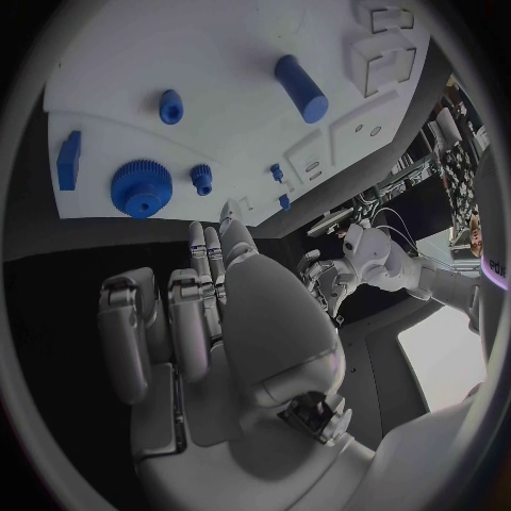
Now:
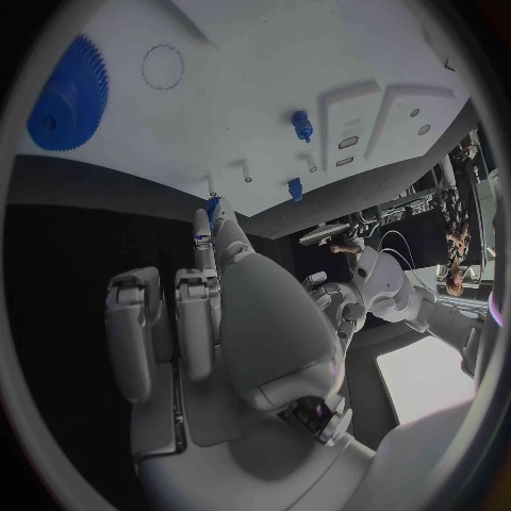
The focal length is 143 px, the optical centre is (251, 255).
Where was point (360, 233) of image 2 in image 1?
[364, 215]
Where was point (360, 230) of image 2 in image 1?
[363, 212]
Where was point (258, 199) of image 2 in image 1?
[260, 214]
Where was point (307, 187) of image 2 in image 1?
[292, 199]
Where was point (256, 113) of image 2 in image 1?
[248, 175]
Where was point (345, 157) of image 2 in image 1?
[314, 173]
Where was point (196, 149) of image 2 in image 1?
[217, 199]
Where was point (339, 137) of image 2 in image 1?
[304, 167]
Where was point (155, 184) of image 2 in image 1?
[191, 222]
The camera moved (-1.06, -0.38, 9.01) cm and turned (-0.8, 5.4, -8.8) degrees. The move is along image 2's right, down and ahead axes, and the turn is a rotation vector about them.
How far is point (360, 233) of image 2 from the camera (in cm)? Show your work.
Same point in image 1: (364, 215)
Lens distortion: too large to triangulate
Depth ≈ 108.7 cm
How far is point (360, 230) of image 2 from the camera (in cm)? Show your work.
Same point in image 1: (363, 212)
Lens distortion: too large to triangulate
Depth ≈ 110.9 cm
